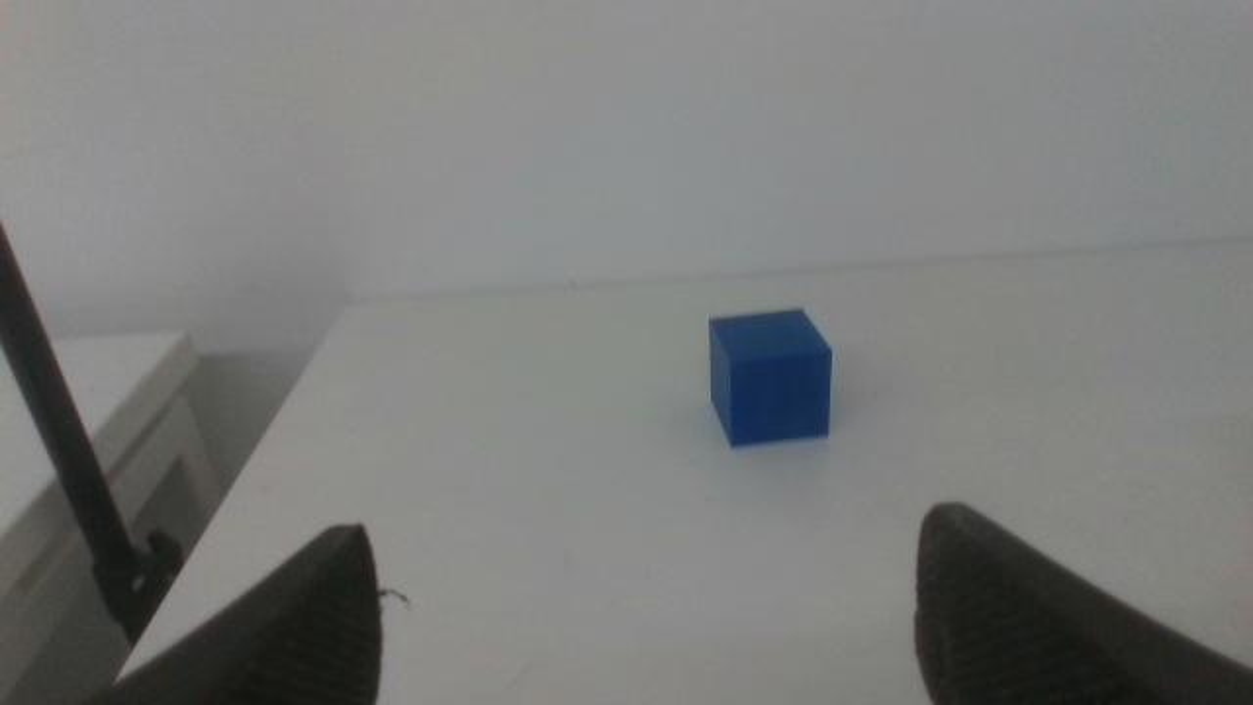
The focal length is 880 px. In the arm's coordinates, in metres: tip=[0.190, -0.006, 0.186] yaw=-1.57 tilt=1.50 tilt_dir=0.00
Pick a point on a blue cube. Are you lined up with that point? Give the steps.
Blue cube: pixel (768, 345)
Spot straight below the gripper: below the image
Offset right in the image ≈ 0.059 m
Offset up in the image ≈ 0.295 m
Image right, in the arm's axes = (cos(yaw), sin(yaw)) = (cos(-1.57), sin(-1.57)) = (0.001, -1.000)
Image up, in the arm's axes = (-sin(yaw), cos(yaw)) = (1.000, 0.001)
Move = offset right · image right + offset up · image up = 0.059 · (0.001, -1.000) + 0.295 · (1.000, 0.001) = (0.295, -0.059) m
New position = tip + move = (0.190, -0.006) + (0.295, -0.059) = (0.485, -0.065) m
Distance to move = √(0.295² + (-0.059)²) = 0.301 m
Lined up (within 0.02 m)? 0.301 ≥ 0.02, so no
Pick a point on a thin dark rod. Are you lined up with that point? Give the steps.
Thin dark rod: pixel (28, 349)
Spot straight below the gripper: below the image
Offset right in the image ≈ -0.287 m
Offset up in the image ≈ 0.283 m
Image right, in the arm's axes = (cos(yaw), sin(yaw)) = (cos(-1.57), sin(-1.57)) = (0.001, -1.000)
Image up, in the arm's axes = (-sin(yaw), cos(yaw)) = (1.000, 0.001)
Move = offset right · image right + offset up · image up = -0.287 · (0.001, -1.000) + 0.283 · (1.000, 0.001) = (0.283, 0.287) m
New position = tip + move = (0.190, -0.006) + (0.283, 0.287) = (0.473, 0.281) m
Distance to move = √(0.283² + 0.287²) = 0.403 m
Lined up (within 0.02 m)? 0.403 ≥ 0.02, so no
